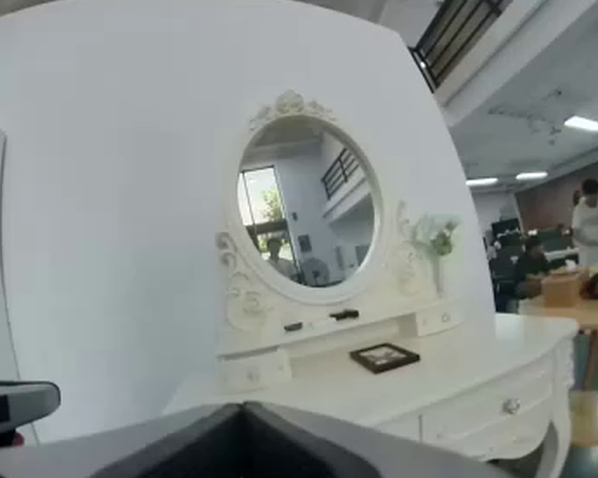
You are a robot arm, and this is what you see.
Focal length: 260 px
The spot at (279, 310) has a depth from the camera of 74.6 centimetres.
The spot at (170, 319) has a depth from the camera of 71.7 centimetres.
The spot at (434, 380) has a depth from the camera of 42.7 centimetres.
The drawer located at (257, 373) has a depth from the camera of 52.1 centimetres.
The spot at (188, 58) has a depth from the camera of 89.3 centimetres.
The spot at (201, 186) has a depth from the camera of 81.2 centimetres.
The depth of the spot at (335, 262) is 85.2 centimetres.
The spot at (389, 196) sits 87.1 centimetres from the camera.
